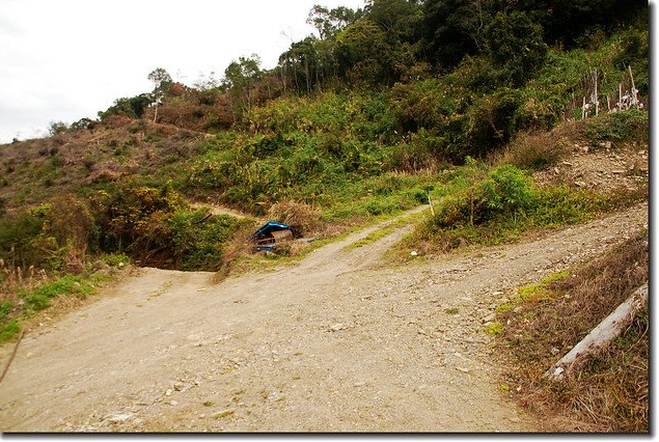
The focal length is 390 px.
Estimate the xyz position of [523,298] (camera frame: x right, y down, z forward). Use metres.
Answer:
(2.41, 0.96, 4.84)

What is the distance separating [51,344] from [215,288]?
3.36 meters

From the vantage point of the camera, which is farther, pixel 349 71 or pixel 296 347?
pixel 349 71

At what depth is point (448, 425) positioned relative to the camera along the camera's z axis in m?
3.08

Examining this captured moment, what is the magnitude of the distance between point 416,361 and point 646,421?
1.92 m

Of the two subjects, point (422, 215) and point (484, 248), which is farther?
point (422, 215)

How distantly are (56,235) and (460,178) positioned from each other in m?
13.6

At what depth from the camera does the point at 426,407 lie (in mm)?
3331

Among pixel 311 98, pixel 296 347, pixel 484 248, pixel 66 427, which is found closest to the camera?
pixel 66 427

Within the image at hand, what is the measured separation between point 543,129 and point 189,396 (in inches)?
552

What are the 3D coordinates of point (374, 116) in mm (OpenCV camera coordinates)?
(2802, -6547, 24490)

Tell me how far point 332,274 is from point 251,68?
30.1 m

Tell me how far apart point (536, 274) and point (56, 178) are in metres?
29.3

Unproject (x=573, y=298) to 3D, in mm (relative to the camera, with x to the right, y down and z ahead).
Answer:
(2601, 825, 4157)

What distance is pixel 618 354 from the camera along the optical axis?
3.09 metres

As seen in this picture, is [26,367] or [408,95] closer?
[26,367]

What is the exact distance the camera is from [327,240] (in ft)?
38.4

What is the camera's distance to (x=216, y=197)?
65.9ft

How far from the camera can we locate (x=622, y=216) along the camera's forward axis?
727 centimetres

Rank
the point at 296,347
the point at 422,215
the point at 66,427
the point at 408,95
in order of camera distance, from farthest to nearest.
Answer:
1. the point at 408,95
2. the point at 422,215
3. the point at 296,347
4. the point at 66,427

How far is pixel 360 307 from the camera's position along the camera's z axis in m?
6.01

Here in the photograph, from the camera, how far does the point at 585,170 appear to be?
9160 millimetres

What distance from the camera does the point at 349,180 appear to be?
18194 millimetres
